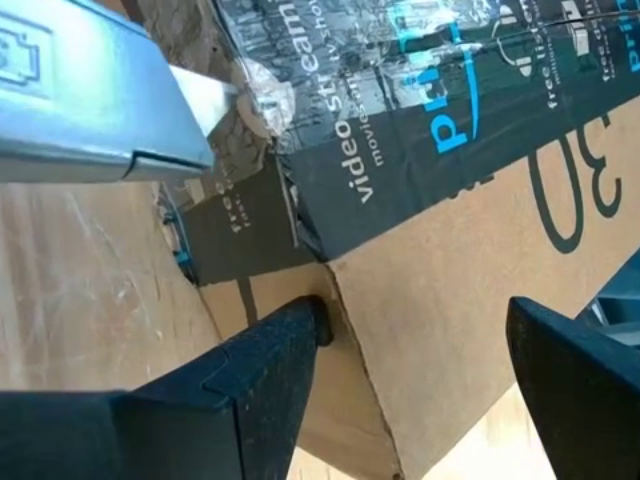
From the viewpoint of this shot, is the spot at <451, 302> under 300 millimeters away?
Yes
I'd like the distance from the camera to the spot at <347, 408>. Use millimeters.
118 millimeters
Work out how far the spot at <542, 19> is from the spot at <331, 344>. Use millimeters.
153 millimeters
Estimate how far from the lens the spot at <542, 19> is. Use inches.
6 inches
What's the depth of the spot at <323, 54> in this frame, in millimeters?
108 millimeters
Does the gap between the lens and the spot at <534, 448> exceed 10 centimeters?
Yes
